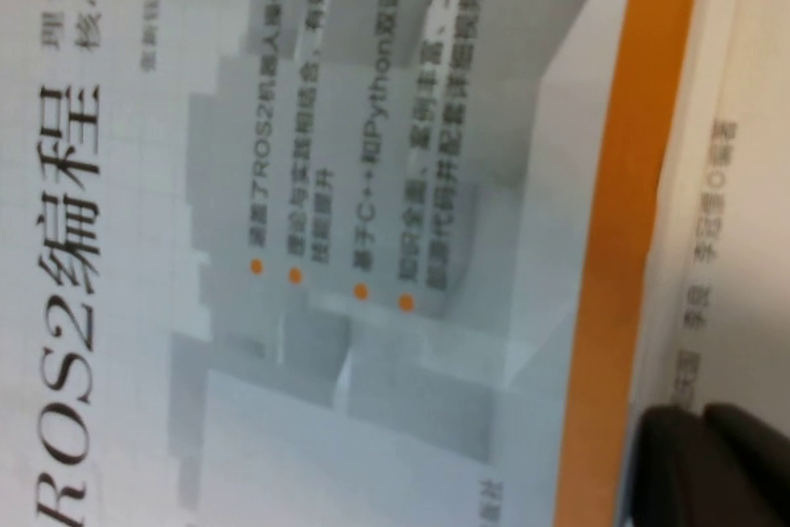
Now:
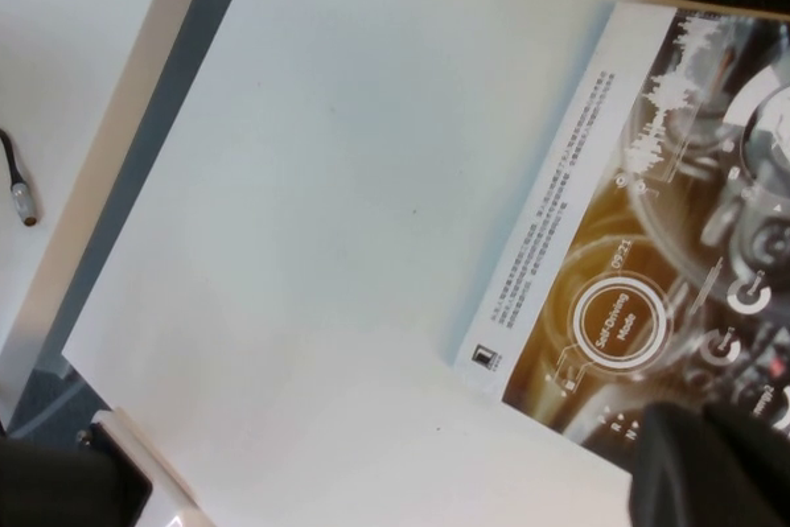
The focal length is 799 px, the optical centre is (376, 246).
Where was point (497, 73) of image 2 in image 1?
out of view
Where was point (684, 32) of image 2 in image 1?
out of view
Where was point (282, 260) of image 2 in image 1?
out of view
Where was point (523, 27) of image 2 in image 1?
out of view
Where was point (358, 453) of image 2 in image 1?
out of view
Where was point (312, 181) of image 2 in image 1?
out of view
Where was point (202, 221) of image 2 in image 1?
out of view
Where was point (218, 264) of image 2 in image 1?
out of view
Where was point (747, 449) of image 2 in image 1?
on the gripper
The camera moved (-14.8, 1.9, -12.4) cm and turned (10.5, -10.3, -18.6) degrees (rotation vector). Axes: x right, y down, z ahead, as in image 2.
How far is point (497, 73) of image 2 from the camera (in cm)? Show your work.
Same point in image 1: out of view, so can't triangulate
Estimated depth ≈ 41.1 cm
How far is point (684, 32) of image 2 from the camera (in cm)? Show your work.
Same point in image 1: out of view, so can't triangulate
Estimated depth ≈ 35.0 cm
